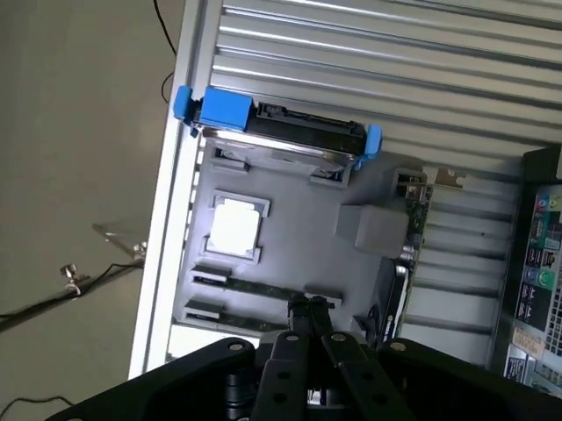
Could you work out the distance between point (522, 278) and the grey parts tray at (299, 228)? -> 22.2 centimetres
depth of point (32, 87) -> Estimated at 116.9 centimetres.
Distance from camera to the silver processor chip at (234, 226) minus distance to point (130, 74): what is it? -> Looks like -82.8 centimetres.
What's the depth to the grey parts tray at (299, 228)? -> Close to 34.1 centimetres.
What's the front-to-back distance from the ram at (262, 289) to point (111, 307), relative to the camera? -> That's about 83.4 centimetres.
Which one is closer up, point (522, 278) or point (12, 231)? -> Point (522, 278), I think.
